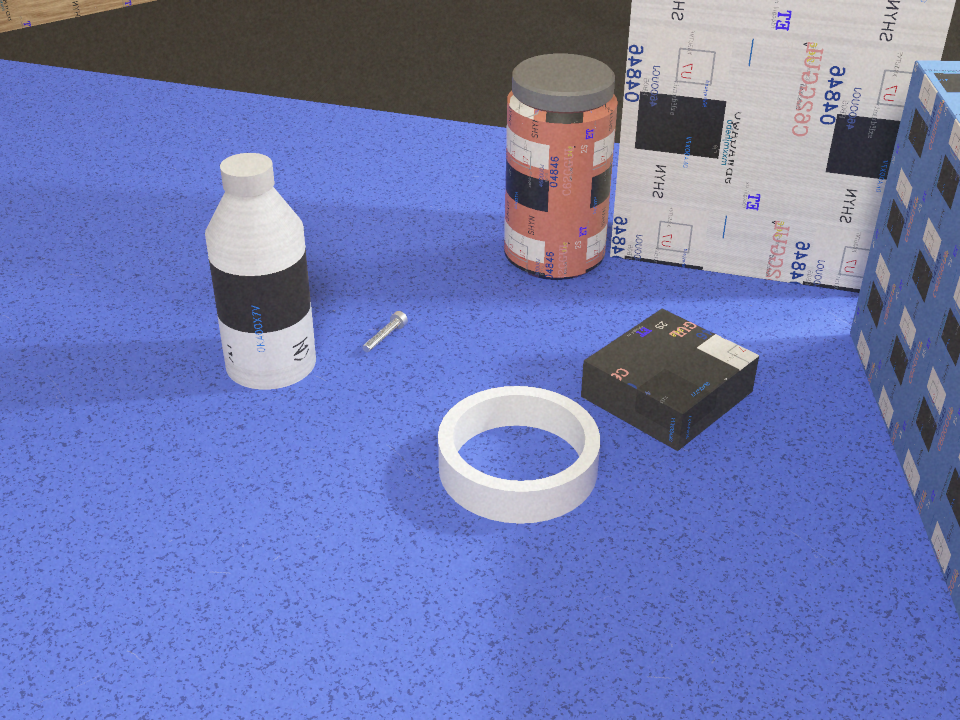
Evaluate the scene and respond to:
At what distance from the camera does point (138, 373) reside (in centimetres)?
75.3

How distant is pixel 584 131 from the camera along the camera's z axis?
0.772 m

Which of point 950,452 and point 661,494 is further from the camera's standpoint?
point 661,494

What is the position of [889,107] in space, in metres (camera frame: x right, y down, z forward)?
(0.264, -0.163, 0.751)

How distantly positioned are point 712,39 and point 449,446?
0.321 m

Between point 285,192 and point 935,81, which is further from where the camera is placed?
point 285,192

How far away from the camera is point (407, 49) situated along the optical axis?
318.8 centimetres

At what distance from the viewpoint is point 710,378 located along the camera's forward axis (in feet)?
2.306

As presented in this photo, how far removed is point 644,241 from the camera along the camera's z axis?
2.806ft

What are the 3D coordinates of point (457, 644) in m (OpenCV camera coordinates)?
(-0.011, 0.141, 0.577)

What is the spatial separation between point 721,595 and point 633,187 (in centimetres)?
33.5

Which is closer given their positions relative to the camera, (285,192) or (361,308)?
(361,308)

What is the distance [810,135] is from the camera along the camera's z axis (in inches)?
30.53

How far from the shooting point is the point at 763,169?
798 millimetres

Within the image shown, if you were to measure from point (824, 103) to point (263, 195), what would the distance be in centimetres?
36.7

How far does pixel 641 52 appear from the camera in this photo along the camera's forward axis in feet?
2.537

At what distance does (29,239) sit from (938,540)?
0.671 meters
